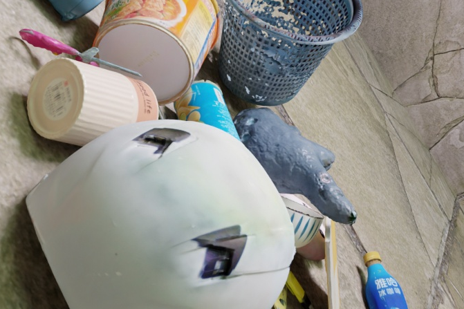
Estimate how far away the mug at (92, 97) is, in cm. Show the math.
Edge pixels: (30, 82), (158, 119)
True span across the line of sight ~ 13.4 cm
Span in pixels = sqrt((158 - 30)**2 + (119 - 82)**2) = 133 px
Focal length ~ 630 px
Depth = focal length * true span / span in pixels = 630 * 13.4 / 133 = 63.5 cm
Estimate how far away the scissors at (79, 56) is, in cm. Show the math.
Edge pixels: (23, 40), (139, 73)
True span across the line of sight ~ 12.8 cm
Span in pixels = sqrt((139 - 23)**2 + (73 - 40)**2) = 121 px
Depth = focal length * true span / span in pixels = 630 * 12.8 / 121 = 66.6 cm
